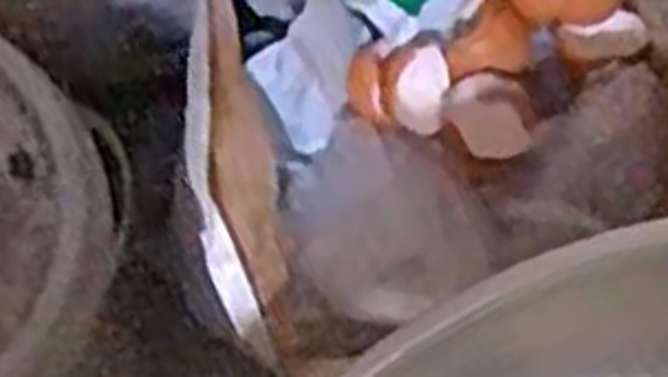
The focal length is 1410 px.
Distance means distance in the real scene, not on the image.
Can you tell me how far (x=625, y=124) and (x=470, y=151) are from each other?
0.071 metres

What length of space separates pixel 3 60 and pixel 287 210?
0.324m

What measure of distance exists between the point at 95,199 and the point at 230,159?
30.8 centimetres

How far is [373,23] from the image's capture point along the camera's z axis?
638 millimetres

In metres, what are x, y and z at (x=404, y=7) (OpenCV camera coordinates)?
(0.032, -0.082, 0.648)

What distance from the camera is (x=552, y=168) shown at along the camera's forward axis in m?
0.624

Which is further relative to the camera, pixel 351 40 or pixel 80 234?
pixel 80 234

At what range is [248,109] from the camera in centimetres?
58.4

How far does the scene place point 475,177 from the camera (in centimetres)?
63.7

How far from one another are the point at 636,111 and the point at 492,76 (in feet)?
0.241

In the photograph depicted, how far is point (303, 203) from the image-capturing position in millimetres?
644

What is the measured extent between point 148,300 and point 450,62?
29.3 centimetres

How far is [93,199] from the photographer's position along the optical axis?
2.842 feet

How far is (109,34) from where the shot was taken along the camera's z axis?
107.9cm

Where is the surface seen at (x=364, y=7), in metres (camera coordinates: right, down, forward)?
(0.014, -0.081, 0.637)

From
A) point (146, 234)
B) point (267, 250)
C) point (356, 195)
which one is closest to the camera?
point (267, 250)

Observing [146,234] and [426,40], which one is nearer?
[426,40]

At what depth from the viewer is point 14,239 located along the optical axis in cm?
86.7

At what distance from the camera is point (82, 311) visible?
33.77 inches

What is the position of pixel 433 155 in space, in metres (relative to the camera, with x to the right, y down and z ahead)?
(0.045, -0.015, 0.641)

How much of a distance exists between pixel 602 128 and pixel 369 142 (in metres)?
0.104

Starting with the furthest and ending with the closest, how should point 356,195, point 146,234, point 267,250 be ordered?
point 146,234 → point 356,195 → point 267,250

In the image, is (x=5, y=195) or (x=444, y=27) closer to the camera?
(x=444, y=27)
